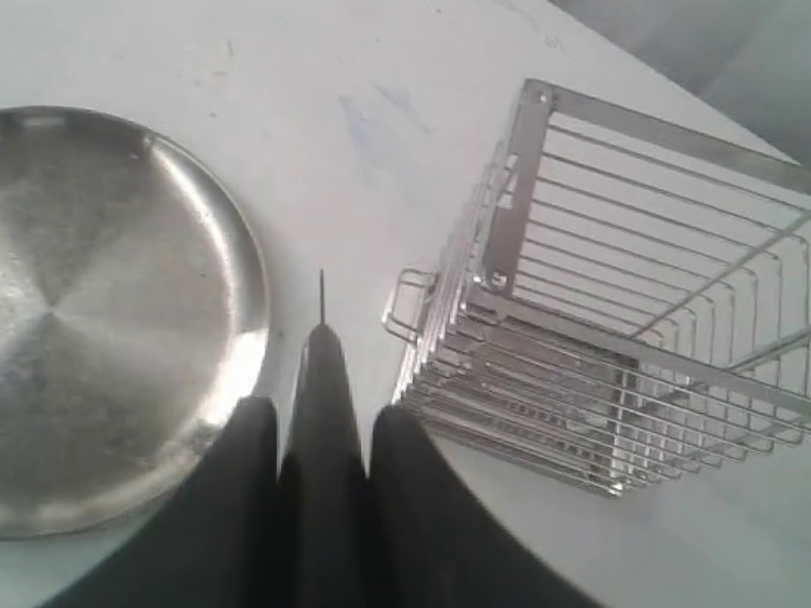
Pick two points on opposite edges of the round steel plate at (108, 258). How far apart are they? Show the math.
Physical span: about 26.8 cm
Edges: (66, 110), (66, 531)
Span in the image = 531 - 110 = 421 px
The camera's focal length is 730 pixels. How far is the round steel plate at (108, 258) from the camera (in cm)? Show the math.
Distance from the camera = focal length * physical span / span in the image = 730 * 26.8 / 421 = 46.5 cm
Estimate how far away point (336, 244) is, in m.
0.496
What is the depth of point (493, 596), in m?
0.068
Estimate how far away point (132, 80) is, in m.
0.534
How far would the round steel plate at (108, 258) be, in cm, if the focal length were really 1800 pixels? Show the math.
Distance from the camera = focal length * physical span / span in the image = 1800 * 26.8 / 421 = 114.6 cm
